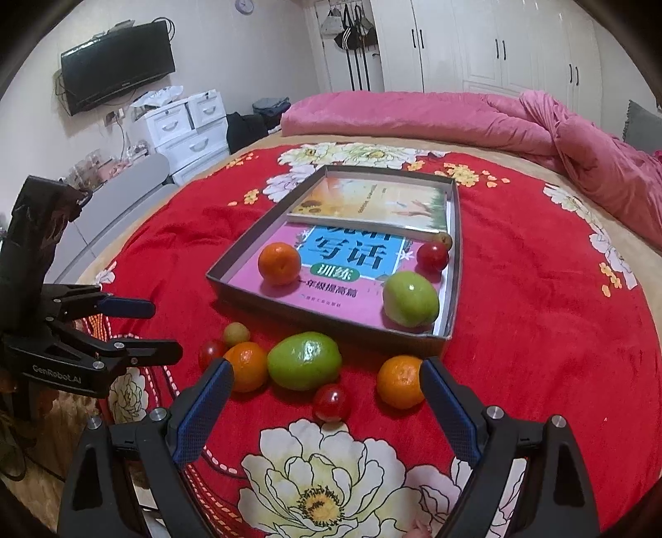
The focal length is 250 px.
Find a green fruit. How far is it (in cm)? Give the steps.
Location: (306, 361)
Endpoints: (269, 373), (338, 350)
Span in the image = √((338 - 269)² + (373 - 350)²) = 73 px
True span ≈ 5.2 cm
Distance = focal length · true span / span in the image = 250 · 5.2 / 73 = 17.8 cm
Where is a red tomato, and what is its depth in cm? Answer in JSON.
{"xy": [332, 402], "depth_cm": 15.8}
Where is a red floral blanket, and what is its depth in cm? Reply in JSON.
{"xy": [396, 477], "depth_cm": 12.3}
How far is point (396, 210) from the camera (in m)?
0.313
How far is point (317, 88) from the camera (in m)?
2.605
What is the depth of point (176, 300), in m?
0.257
